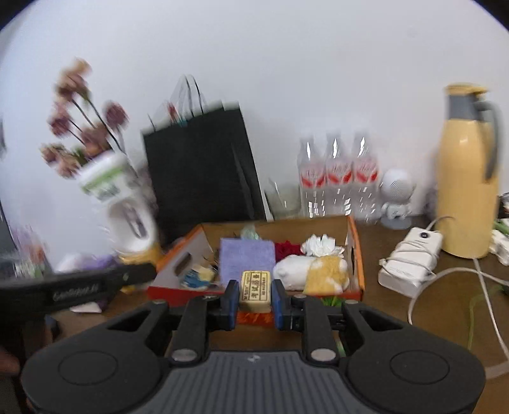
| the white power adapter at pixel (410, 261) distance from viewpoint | 12 in |
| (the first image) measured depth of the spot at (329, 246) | 17 in |
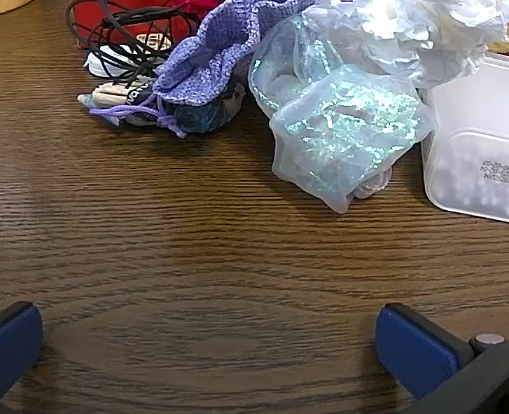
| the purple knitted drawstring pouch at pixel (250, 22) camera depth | 7 in |
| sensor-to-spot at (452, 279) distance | 7 in |
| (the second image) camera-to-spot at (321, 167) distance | 7 in |
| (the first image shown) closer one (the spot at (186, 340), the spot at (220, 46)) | The spot at (186, 340) |
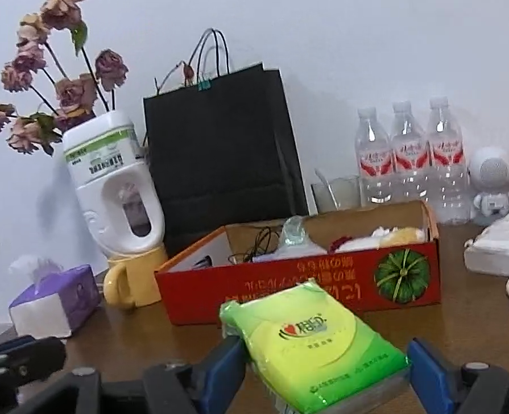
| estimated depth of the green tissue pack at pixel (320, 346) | 5 in |
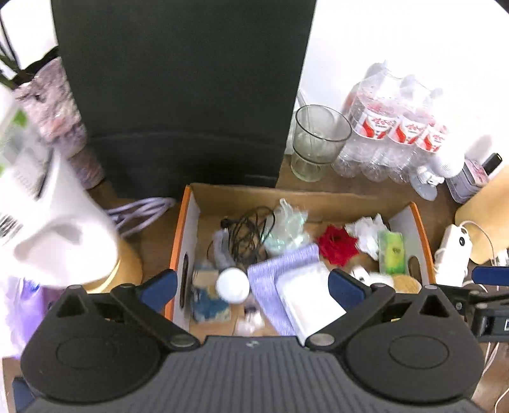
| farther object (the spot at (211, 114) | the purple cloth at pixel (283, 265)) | The purple cloth at pixel (283, 265) |
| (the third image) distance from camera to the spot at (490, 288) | 16 in |
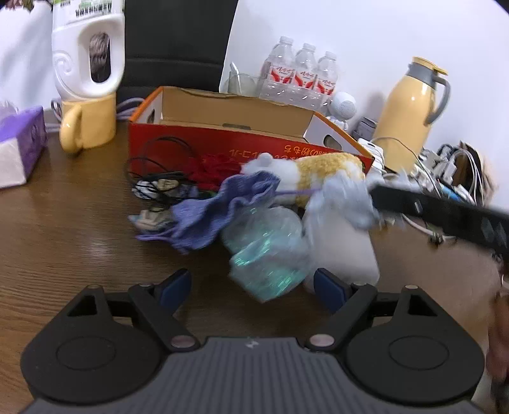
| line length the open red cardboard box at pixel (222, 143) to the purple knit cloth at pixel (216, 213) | 5 in |
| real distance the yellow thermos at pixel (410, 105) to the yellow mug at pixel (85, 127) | 25 in |
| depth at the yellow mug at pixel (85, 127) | 10 in |
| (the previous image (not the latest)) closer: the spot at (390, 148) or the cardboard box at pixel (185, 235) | The cardboard box at pixel (185, 235) |
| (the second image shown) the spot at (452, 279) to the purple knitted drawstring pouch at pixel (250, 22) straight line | 4 in |
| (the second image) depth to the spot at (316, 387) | 6 in |
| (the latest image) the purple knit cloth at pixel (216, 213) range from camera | 6 in |
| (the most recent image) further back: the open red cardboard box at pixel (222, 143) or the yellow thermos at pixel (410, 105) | The yellow thermos |
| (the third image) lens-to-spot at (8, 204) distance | 43 in |
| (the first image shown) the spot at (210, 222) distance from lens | 22 in |
